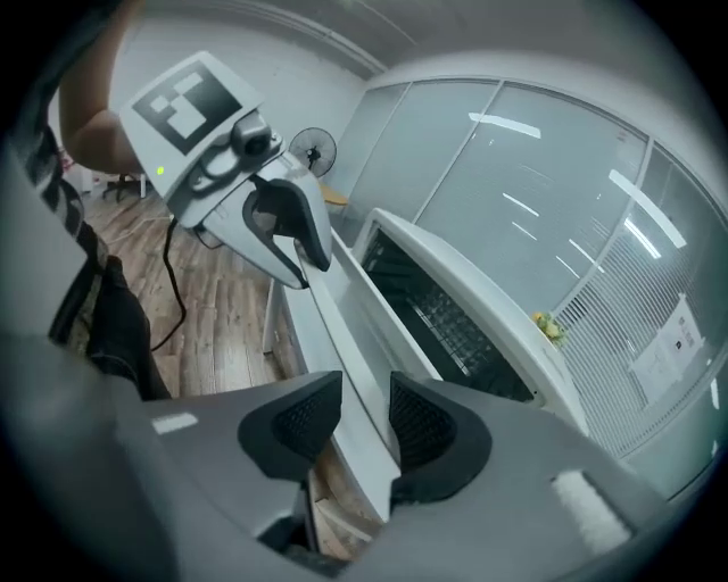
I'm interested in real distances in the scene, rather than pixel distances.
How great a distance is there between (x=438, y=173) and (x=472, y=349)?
129.1 centimetres

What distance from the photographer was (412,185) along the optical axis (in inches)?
50.76

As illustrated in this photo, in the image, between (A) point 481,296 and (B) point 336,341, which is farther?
(A) point 481,296

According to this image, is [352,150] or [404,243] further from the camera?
[352,150]

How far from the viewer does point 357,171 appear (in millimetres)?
1890

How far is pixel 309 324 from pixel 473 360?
1.311ft

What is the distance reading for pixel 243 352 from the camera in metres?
0.862

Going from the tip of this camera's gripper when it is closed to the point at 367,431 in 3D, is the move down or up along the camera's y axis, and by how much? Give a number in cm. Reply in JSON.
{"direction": "down", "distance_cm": 19.6}

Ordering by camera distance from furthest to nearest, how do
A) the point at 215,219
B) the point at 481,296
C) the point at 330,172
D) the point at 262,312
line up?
the point at 330,172 > the point at 262,312 > the point at 481,296 > the point at 215,219

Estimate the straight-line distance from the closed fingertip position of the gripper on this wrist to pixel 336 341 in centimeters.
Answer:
2.7

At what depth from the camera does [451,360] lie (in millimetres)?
381

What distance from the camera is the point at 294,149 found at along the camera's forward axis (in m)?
2.043

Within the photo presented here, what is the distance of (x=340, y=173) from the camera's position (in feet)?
7.221

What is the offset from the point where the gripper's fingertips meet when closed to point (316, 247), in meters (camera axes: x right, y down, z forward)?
(-0.038, -0.090, 0.043)

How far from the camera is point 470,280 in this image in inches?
7.82

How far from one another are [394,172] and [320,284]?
1726 millimetres

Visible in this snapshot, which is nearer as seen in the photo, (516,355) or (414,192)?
(516,355)

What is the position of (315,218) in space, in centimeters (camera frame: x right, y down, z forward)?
(-4.5, -6.2, 14.3)

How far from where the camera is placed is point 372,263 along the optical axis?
1.112 ft

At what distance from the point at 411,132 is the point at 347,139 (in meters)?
1.355

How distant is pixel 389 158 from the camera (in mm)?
1479

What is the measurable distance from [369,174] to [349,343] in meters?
2.072

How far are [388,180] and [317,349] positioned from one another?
1690mm

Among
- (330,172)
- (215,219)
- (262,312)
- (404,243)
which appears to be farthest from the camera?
(330,172)

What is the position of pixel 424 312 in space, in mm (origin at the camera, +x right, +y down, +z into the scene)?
(167, 67, 474)

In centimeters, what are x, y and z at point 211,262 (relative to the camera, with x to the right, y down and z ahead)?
(-134.5, -23.1, 117.9)

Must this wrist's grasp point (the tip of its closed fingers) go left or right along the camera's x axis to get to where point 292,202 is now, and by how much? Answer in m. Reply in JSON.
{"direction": "left", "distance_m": 0.059}
